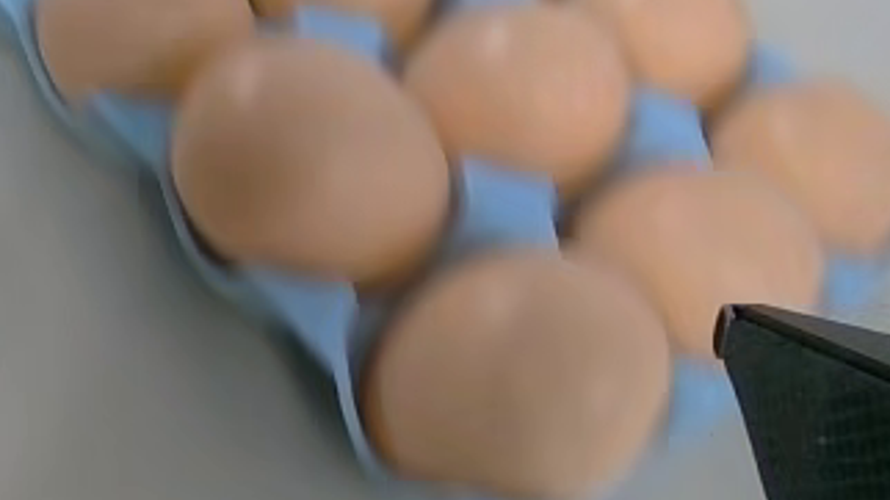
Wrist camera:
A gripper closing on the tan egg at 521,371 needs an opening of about 0.043 m.
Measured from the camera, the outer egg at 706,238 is 0.185 m away.
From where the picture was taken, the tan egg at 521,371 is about 0.168 m away.
